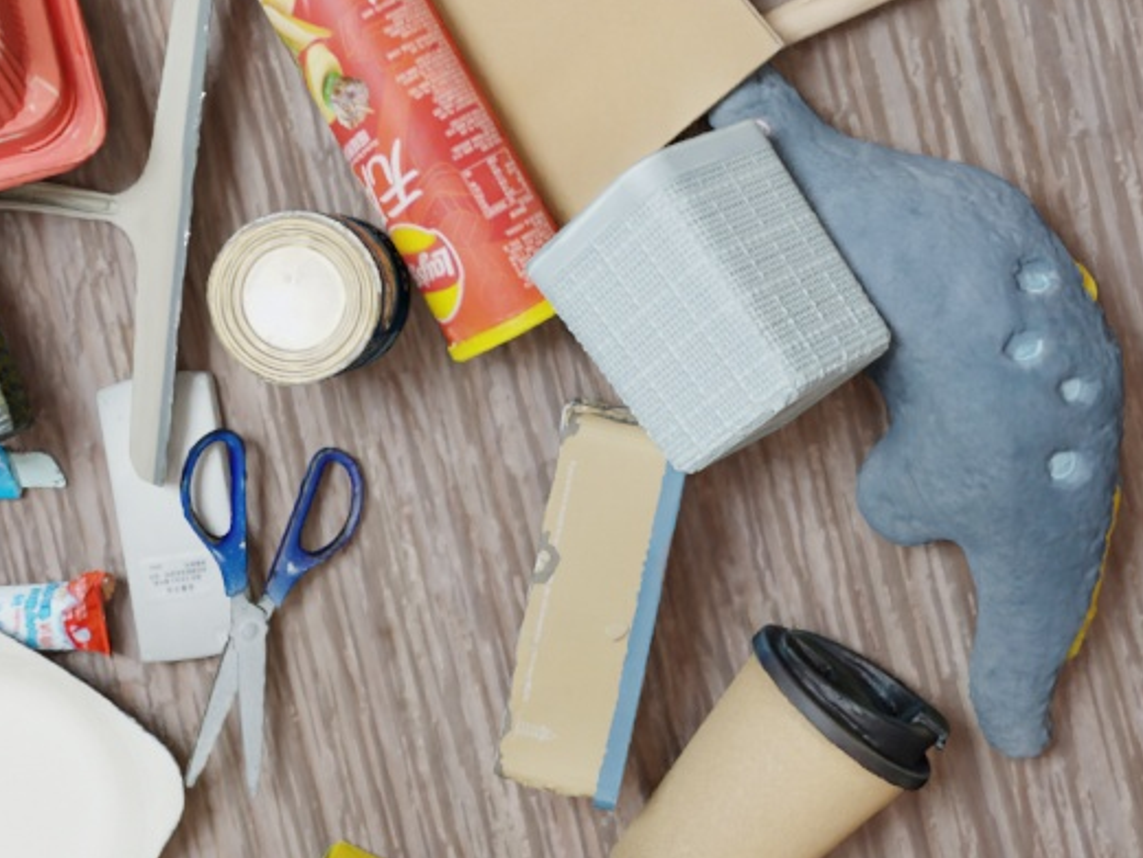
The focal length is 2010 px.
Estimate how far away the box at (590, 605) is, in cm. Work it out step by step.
Edges: (629, 415), (551, 793)
Actual span ≈ 17.0 cm
Span in the image = sqrt((629 - 551)^2 + (793 - 415)^2) = 386 px
Distance = focal length * actual span / span in the image = 2010 * 17.0 / 386 = 88.5 cm
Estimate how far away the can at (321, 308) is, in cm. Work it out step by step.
Edges: (207, 296), (411, 296)
Actual span ≈ 9.0 cm
Span in the image = 411 - 207 = 204 px
Distance = focal length * actual span / span in the image = 2010 * 9.0 / 204 = 88.7 cm
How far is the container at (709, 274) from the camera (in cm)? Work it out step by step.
Edges: (626, 170), (798, 416)
Actual span ≈ 12.4 cm
Span in the image = sqrt((798 - 626)^2 + (416 - 170)^2) = 300 px
Distance = focal length * actual span / span in the image = 2010 * 12.4 / 300 = 83.1 cm
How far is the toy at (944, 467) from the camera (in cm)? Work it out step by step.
Edges: (768, 67), (1032, 758)
Actual span ≈ 31.8 cm
Span in the image = sqrt((1032 - 768)^2 + (758 - 67)^2) = 740 px
Distance = focal length * actual span / span in the image = 2010 * 31.8 / 740 = 86.4 cm
